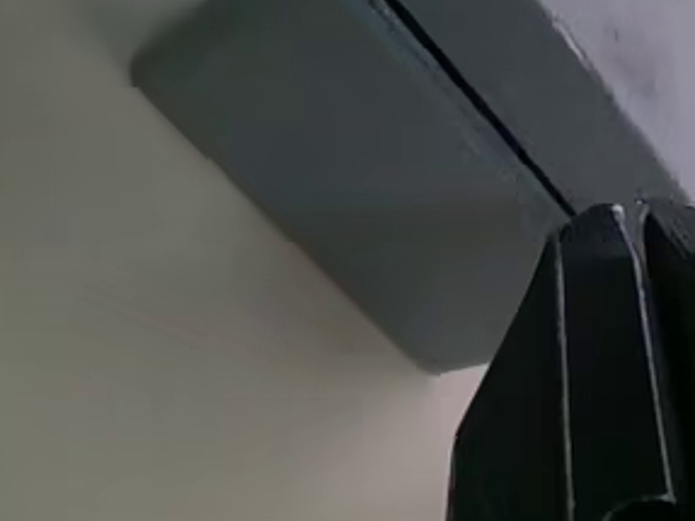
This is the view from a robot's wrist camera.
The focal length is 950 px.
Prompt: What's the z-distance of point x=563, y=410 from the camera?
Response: About 6.4cm.

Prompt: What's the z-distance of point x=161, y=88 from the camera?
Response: About 12.7cm.

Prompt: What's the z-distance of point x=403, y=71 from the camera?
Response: About 10.9cm.

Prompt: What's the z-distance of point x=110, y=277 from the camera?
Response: About 12.4cm.

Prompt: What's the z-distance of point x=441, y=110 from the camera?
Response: About 11.1cm.

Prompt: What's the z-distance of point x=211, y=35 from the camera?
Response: About 11.7cm.

